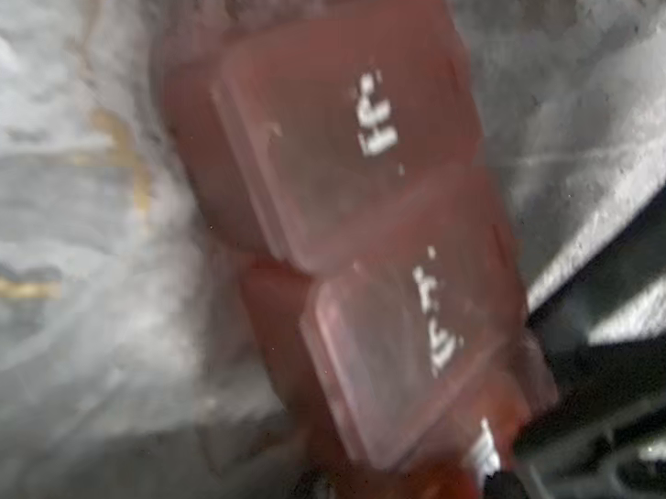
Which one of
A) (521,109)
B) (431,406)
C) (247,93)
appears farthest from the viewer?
(521,109)

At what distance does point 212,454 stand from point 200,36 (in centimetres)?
5.8

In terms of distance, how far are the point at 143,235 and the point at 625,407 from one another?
0.072m

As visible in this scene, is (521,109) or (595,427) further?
(521,109)

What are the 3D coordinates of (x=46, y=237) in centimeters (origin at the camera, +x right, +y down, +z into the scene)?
(-3.5, -0.2, 8.3)

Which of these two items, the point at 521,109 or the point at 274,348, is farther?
the point at 521,109

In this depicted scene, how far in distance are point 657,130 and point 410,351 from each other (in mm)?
130

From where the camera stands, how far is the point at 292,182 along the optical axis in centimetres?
7.6

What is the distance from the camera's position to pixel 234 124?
2.86 inches

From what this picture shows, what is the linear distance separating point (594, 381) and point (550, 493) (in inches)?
0.89

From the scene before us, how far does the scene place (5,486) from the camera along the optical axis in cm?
8.4

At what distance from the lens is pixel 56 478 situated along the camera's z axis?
0.285 feet

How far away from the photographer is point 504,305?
0.332 ft

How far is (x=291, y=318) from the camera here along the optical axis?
0.273 ft

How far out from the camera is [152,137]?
88 millimetres

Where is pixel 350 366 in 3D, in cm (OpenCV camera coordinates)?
(0.3, 1.4, 8.3)

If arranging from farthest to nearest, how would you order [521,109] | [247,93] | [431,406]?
[521,109] → [431,406] → [247,93]

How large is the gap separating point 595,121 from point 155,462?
12.5 centimetres

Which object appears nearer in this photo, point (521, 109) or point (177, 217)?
point (177, 217)

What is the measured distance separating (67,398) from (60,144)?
0.099ft

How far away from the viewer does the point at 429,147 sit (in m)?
0.088

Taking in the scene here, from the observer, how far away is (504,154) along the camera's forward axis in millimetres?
133

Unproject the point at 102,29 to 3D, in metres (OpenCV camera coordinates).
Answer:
(-0.030, -0.028, 0.083)
